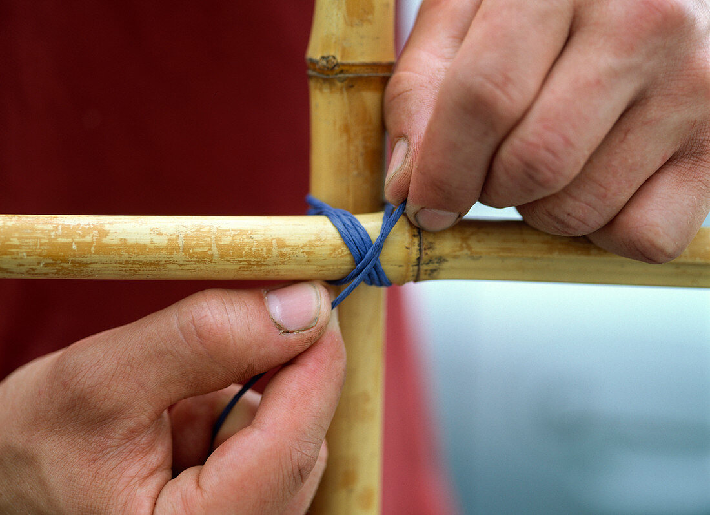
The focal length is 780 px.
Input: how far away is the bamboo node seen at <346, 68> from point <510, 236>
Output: 0.062 meters
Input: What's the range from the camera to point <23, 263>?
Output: 0.177 meters
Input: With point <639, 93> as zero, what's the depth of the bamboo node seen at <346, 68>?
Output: 0.034 meters
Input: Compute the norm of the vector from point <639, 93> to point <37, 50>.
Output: 0.196 meters
